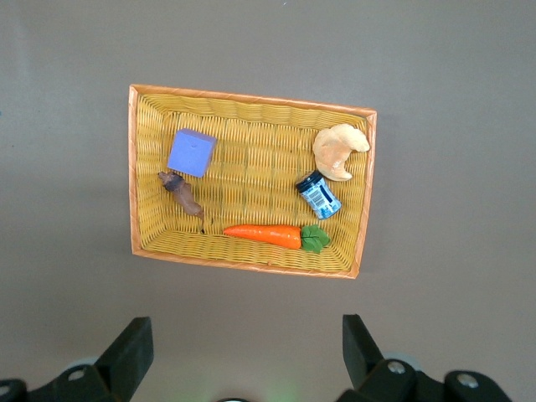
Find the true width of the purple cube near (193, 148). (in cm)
6.2 centimeters.
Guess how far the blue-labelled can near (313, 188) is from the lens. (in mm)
540 millimeters.
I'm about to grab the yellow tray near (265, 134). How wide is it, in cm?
27.9 centimeters.
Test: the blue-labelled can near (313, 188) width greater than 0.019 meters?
Yes.
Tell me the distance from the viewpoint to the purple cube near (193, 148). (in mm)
509 millimeters.
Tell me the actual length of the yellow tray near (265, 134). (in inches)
15.4 inches.
